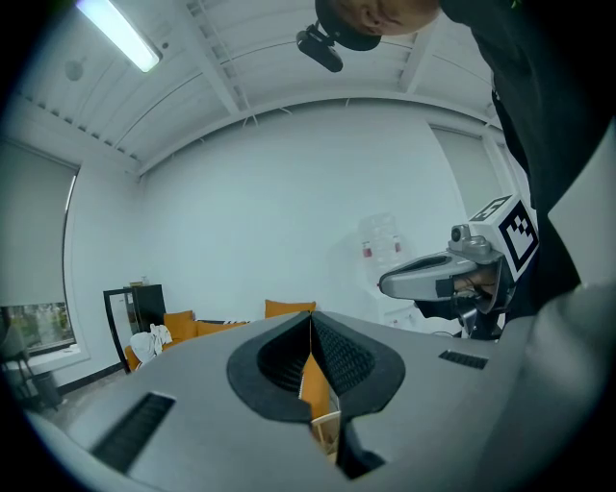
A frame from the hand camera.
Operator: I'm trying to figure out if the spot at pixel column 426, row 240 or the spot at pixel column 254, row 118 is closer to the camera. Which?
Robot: The spot at pixel column 426, row 240.
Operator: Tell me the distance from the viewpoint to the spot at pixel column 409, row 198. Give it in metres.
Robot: 1.15 m.
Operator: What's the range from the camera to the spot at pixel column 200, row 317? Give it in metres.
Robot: 1.21 m.
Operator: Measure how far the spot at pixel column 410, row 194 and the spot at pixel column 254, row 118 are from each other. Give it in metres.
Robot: 1.82 m.
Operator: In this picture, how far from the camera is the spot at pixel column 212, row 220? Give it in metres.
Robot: 1.30 m.
